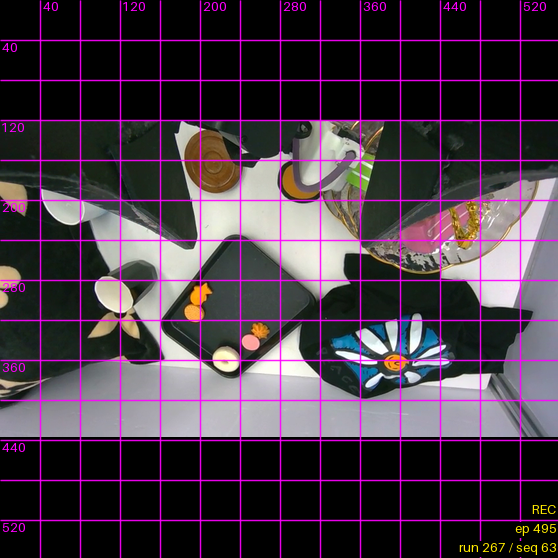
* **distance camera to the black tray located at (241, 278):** 62.2cm
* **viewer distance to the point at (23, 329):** 55.3cm
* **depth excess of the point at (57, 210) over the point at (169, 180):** 42.5cm
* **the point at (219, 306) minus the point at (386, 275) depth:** 12.7cm
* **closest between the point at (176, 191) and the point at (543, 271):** the point at (176, 191)
